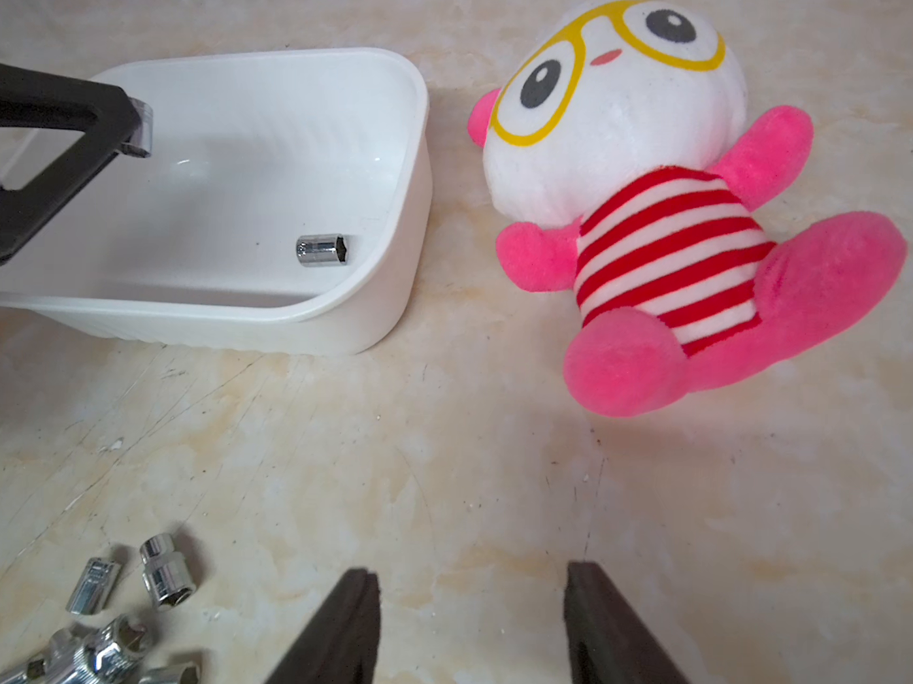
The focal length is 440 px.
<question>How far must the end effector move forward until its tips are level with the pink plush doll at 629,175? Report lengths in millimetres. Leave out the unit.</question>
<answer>125</answer>
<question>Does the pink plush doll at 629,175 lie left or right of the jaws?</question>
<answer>right</answer>
